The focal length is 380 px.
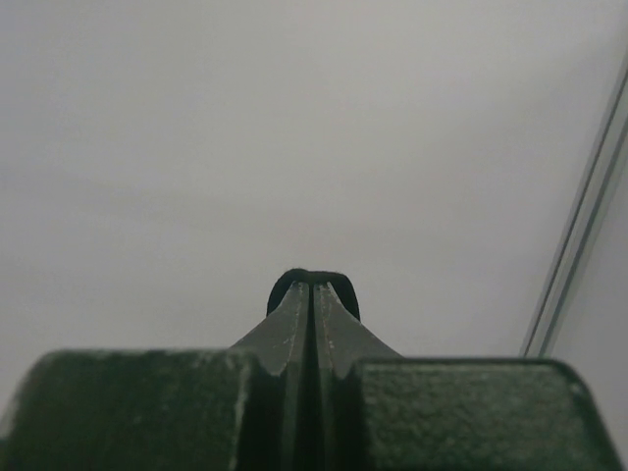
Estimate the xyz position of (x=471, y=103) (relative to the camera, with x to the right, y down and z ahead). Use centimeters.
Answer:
(21.8, -19.2, 53.0)

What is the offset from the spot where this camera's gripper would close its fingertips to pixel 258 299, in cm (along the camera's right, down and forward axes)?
(-8.8, 7.6, 45.8)

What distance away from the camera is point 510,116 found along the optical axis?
535mm

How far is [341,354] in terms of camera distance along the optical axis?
0.076 metres

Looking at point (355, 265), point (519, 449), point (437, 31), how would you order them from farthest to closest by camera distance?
point (355, 265) > point (437, 31) > point (519, 449)

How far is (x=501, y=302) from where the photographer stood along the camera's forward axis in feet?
1.987

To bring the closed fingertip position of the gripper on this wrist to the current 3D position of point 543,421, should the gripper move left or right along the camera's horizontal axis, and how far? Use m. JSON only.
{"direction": "right", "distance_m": 0.020}

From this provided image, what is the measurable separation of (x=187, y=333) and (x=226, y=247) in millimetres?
161

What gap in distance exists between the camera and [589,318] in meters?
0.534

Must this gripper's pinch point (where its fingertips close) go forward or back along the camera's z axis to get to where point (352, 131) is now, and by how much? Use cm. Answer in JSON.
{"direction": "forward", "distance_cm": 39.3}

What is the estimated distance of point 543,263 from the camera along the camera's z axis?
1.934 ft

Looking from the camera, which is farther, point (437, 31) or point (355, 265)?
point (355, 265)

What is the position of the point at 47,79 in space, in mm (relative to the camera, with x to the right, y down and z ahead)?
(-371, -223, 526)

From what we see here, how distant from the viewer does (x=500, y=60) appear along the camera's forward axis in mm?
514

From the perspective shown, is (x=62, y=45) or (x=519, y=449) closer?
(x=519, y=449)

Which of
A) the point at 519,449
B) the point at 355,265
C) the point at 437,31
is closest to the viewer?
the point at 519,449

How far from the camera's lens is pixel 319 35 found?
50.6 cm

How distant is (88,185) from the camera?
0.566 metres

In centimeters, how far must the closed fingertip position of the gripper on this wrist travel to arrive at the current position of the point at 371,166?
43.2

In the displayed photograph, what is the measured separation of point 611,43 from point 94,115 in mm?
714

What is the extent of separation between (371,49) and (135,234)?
1.424ft

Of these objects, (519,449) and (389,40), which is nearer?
(519,449)

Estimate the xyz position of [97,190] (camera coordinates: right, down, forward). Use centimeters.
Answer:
(-32.5, -7.5, 56.7)

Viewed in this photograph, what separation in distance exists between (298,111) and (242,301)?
302 mm

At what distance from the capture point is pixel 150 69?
52.0 cm

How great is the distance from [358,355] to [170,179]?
54.6cm

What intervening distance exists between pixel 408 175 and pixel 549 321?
0.316m
